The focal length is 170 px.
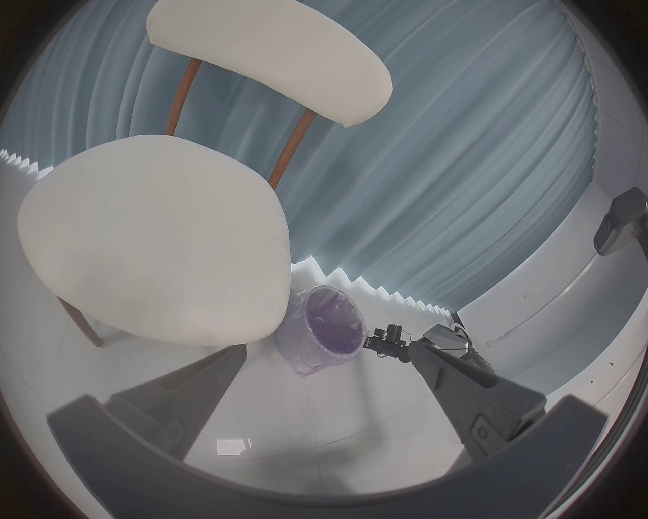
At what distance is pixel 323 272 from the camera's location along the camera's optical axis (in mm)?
944

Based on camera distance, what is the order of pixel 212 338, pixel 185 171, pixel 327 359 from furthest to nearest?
pixel 327 359
pixel 185 171
pixel 212 338

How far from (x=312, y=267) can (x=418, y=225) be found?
1.968ft

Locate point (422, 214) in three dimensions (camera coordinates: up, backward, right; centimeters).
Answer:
(22.1, -76.8, 48.0)

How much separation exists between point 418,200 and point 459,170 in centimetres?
24.5

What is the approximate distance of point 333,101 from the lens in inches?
9.98

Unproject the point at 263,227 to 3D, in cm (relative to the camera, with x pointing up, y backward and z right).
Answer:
(4.6, -23.7, -8.6)

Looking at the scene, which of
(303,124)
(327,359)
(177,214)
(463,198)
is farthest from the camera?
(463,198)

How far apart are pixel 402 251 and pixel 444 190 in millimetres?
400

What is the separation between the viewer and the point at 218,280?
15.3cm

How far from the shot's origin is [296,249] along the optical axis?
79.6cm

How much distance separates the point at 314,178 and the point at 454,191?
2.139 feet

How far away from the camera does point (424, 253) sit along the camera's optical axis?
38.64 inches

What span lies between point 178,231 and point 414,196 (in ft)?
2.57

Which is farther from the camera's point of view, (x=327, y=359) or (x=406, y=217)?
(x=406, y=217)

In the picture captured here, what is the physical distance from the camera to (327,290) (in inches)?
22.18

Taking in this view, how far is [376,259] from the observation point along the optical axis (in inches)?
36.99

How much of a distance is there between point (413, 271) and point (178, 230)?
121.8 cm

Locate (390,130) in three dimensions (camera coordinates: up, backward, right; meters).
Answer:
(0.412, -0.454, 0.210)

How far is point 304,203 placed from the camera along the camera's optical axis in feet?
2.27

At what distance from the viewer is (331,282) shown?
983 millimetres

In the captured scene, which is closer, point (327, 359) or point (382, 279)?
point (327, 359)

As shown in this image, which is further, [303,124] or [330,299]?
[330,299]
